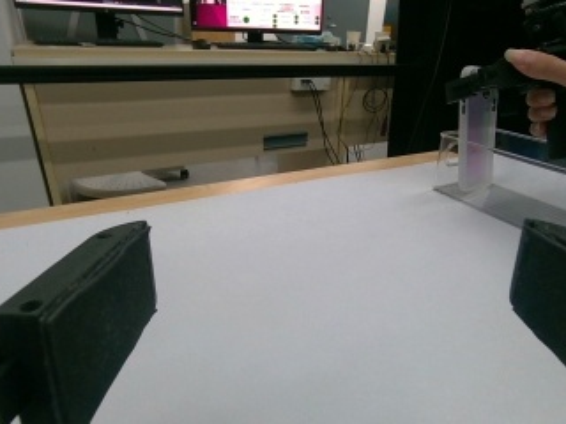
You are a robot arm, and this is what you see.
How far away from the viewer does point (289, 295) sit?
11.0 in
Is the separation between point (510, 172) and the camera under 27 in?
yes
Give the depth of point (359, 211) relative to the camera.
16.6 in
